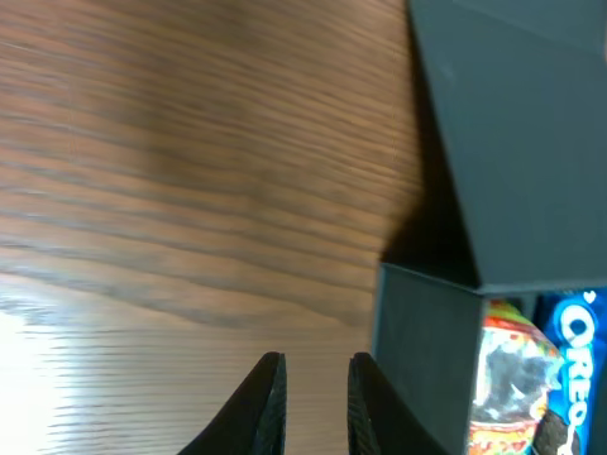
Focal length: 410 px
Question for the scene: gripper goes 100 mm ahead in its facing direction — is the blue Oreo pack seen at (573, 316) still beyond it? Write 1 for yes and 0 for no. 1
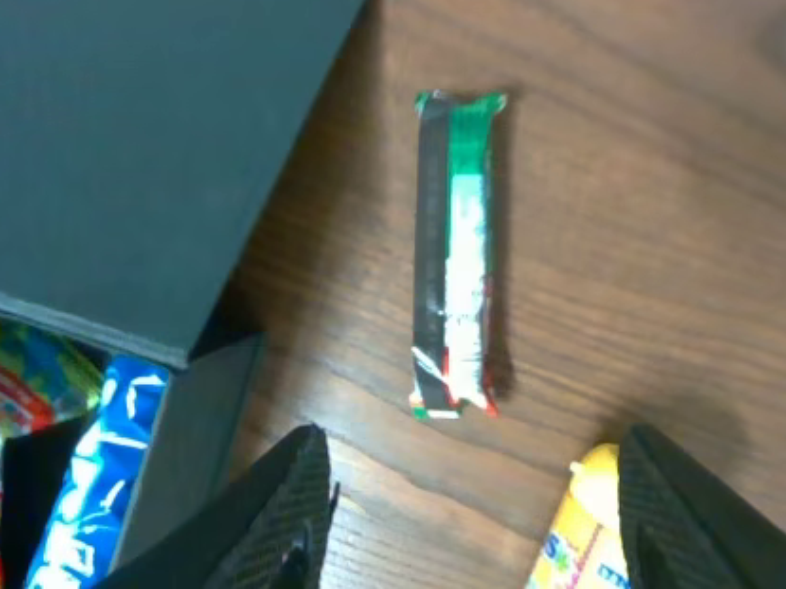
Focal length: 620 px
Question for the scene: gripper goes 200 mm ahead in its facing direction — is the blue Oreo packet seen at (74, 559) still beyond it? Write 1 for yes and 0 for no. 0
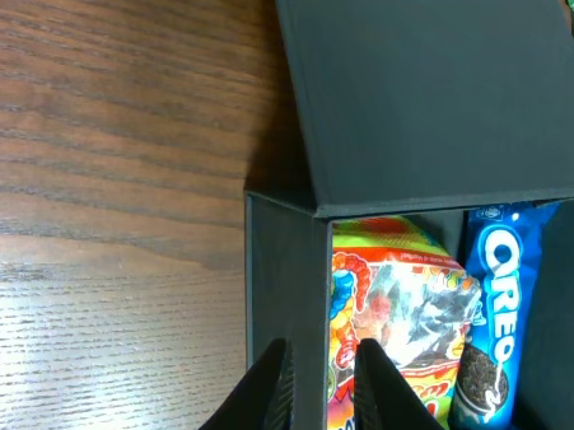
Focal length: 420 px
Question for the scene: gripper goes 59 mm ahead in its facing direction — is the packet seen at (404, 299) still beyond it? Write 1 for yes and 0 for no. 1
